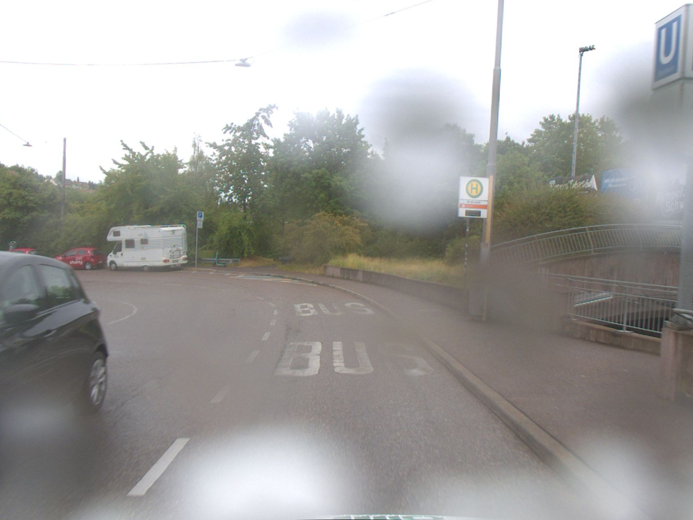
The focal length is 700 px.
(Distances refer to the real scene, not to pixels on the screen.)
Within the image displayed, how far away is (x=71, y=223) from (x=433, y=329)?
154ft

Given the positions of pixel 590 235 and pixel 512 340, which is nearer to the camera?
pixel 512 340

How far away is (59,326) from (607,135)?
68455mm

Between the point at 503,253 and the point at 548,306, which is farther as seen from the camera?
the point at 503,253

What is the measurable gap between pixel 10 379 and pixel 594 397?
567 centimetres

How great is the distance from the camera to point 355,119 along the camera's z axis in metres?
48.8

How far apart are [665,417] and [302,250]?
3680 centimetres

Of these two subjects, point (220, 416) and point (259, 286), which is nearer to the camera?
point (220, 416)

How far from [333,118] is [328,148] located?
2503mm

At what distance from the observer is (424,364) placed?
10651 mm

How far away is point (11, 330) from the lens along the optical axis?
530 cm

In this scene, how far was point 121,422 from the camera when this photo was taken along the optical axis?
6.74 meters

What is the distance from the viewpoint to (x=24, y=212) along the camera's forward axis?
55492mm

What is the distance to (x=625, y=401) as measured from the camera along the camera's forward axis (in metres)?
7.22

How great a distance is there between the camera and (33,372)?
18.2 feet

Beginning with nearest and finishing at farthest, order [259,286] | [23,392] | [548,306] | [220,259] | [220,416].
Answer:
[23,392]
[220,416]
[548,306]
[259,286]
[220,259]

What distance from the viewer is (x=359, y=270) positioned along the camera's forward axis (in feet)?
111

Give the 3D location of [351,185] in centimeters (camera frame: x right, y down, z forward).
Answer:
(33, -456, 4510)

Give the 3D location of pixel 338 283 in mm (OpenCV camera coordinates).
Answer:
(-368, 998, 31734)

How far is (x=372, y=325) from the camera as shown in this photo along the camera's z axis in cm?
1665

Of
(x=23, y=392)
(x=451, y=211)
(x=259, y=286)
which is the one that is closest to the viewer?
(x=23, y=392)

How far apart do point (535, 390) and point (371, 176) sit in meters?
38.3

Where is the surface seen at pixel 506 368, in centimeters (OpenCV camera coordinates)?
(218, 142, 954)
